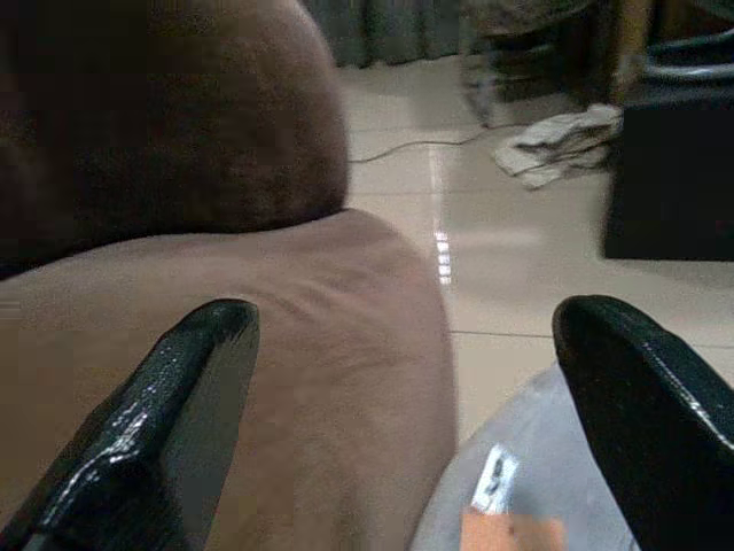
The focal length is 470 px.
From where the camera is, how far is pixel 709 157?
791 mm

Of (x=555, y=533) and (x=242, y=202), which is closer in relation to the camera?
(x=555, y=533)

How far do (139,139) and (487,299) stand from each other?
638 millimetres

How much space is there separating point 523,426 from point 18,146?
51.1 cm

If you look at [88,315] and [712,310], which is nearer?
[88,315]

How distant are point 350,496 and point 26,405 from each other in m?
0.198

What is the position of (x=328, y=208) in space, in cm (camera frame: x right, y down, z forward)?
(-4.2, -7.1, 48.6)

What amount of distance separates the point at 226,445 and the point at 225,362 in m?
0.014

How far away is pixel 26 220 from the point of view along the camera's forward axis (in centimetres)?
47.7

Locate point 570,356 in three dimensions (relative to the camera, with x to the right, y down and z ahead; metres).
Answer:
(0.040, 0.016, 0.094)

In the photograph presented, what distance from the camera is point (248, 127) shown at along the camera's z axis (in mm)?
423

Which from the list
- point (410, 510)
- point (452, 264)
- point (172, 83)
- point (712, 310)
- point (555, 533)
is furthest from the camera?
point (452, 264)

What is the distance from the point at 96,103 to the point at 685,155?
873mm

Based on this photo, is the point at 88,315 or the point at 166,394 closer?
the point at 166,394

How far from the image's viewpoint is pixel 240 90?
1.340ft

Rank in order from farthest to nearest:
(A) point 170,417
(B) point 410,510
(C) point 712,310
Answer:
(C) point 712,310, (B) point 410,510, (A) point 170,417

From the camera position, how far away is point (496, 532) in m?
0.196

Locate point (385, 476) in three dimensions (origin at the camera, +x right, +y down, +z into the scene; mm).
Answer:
(8, 101, 238)

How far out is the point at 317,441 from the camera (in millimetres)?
245

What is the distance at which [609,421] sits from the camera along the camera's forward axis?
3.16 inches

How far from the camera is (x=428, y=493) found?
0.793ft

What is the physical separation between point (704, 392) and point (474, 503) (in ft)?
0.566

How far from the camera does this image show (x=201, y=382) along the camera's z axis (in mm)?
69
